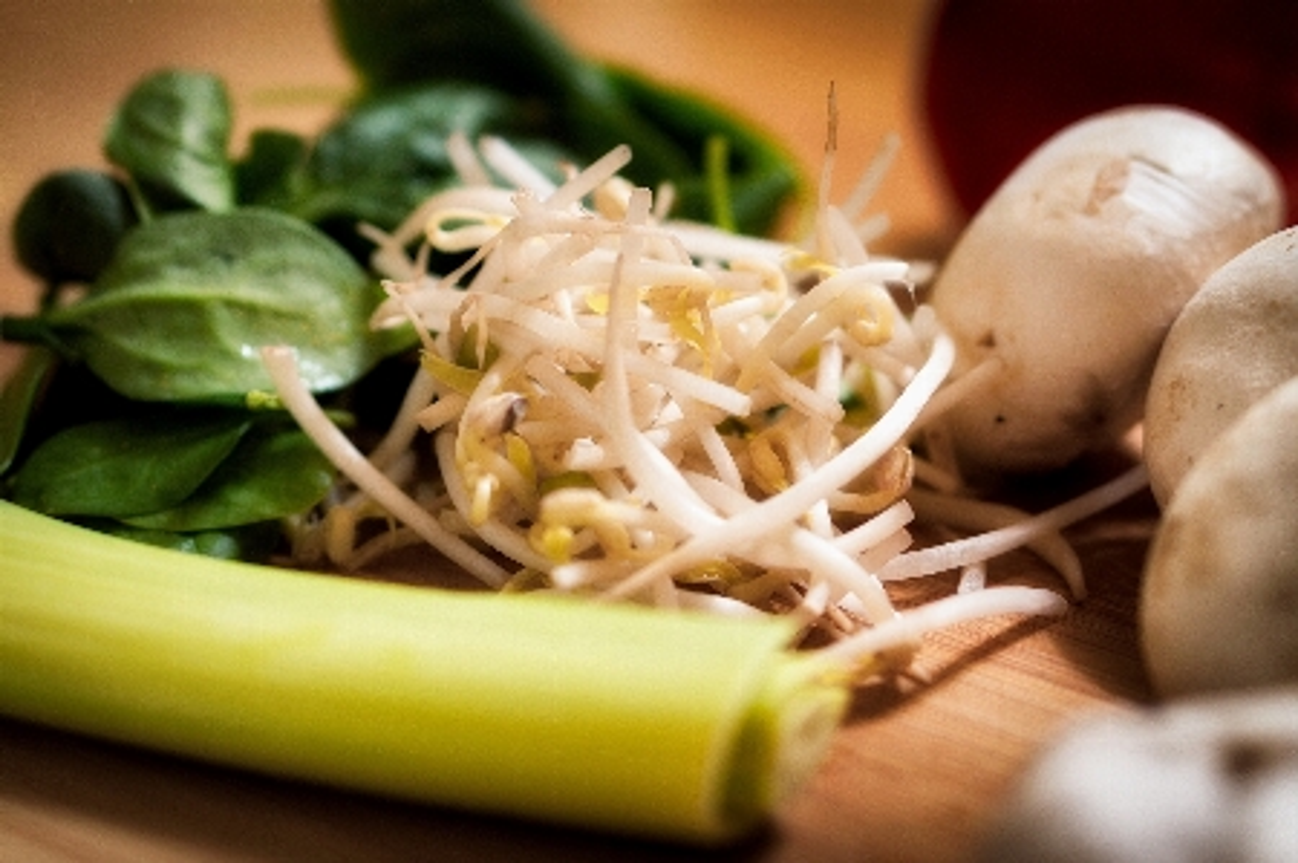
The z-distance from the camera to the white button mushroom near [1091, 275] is twenty-nine centimetres.
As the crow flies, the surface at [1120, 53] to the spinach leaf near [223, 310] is eighteen centimetres.
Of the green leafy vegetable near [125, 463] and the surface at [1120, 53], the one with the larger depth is the surface at [1120, 53].
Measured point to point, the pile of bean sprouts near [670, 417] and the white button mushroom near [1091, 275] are seven centimetres apart.
